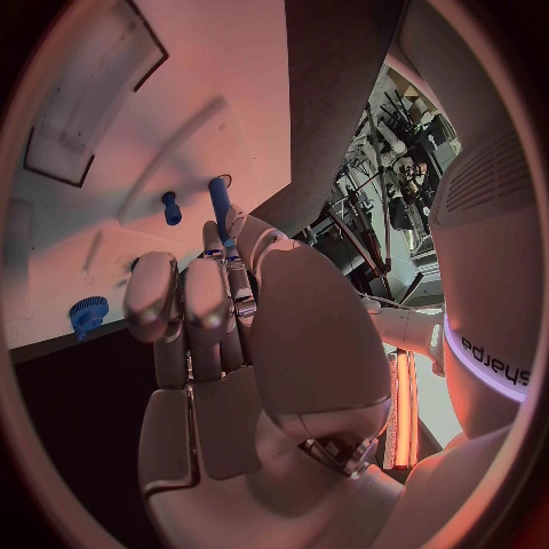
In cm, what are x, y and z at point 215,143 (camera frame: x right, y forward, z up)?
(-4.3, 10.0, 8.2)

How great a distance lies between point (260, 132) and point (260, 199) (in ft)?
0.36

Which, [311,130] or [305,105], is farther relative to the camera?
[311,130]

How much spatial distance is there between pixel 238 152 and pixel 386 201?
66.0 centimetres

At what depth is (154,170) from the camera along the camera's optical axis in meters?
0.08

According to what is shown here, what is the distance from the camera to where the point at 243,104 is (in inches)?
3.38

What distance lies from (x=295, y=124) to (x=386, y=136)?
2.43m

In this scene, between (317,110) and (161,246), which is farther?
(161,246)

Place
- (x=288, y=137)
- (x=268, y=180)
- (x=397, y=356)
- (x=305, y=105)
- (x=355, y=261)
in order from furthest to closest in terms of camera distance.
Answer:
(x=355, y=261) → (x=397, y=356) → (x=268, y=180) → (x=288, y=137) → (x=305, y=105)

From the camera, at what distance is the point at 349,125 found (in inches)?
6.67

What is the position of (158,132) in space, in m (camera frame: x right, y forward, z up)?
(-0.070, 0.065, 0.071)

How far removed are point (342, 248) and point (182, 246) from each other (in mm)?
1527

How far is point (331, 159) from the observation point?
0.24 m

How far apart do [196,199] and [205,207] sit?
0.02 metres

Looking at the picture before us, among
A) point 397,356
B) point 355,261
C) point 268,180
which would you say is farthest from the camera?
point 355,261

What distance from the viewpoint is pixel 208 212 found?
6.67 inches

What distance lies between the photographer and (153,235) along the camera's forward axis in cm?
13.3

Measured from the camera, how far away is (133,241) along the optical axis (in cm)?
11.9

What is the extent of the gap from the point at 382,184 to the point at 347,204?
0.769ft

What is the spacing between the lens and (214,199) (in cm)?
12.8

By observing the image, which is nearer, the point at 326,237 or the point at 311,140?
the point at 311,140

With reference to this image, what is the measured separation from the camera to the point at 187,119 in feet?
0.23

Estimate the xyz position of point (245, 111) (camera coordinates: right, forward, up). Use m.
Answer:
(-0.019, 0.092, 0.100)
